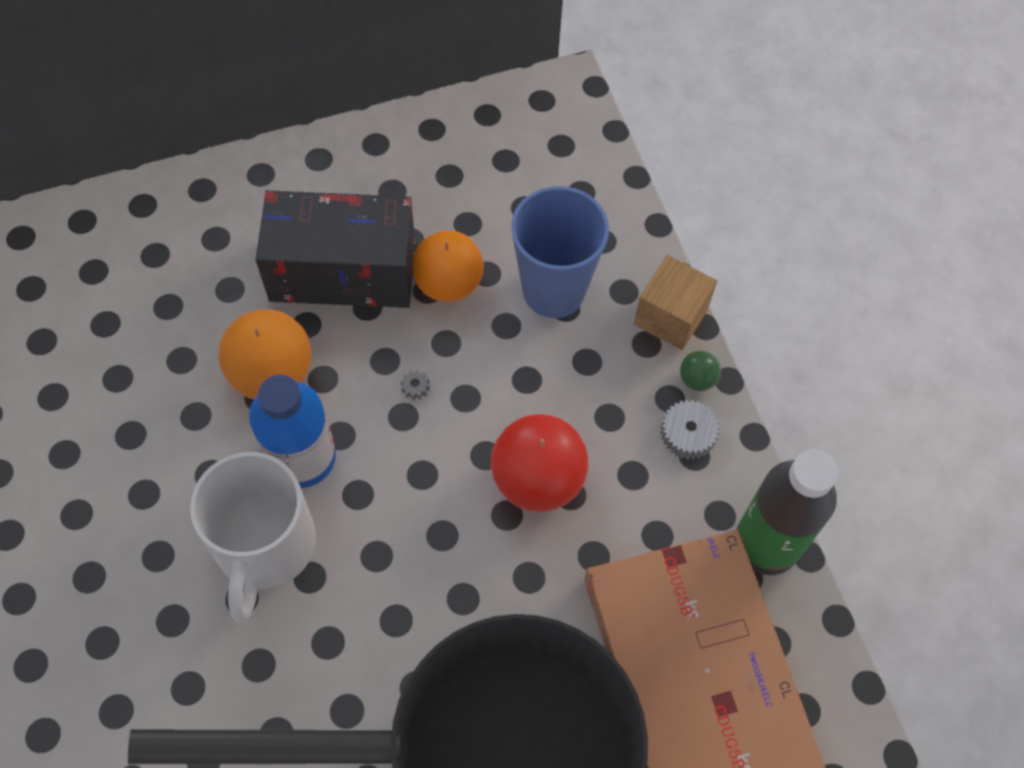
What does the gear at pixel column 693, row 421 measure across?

around 46 millimetres

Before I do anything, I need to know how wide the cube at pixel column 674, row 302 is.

around 52 millimetres

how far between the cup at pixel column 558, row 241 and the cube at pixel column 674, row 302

around 114 millimetres

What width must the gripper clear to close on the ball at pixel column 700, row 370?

around 32 millimetres

